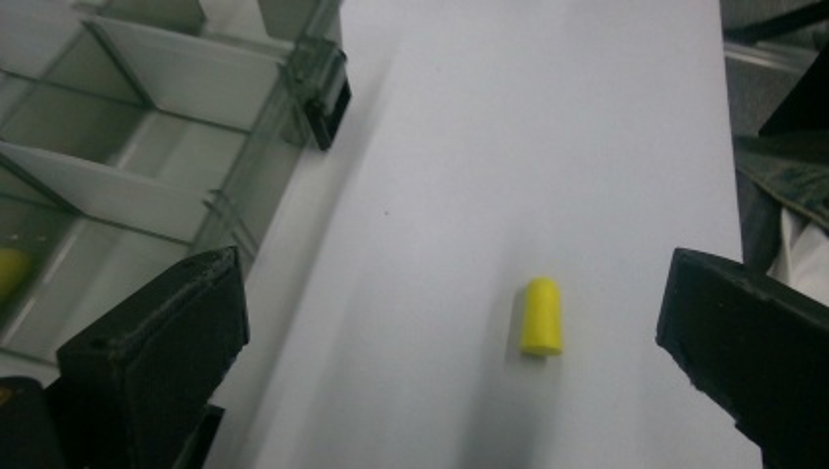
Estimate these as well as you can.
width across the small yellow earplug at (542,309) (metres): 0.01
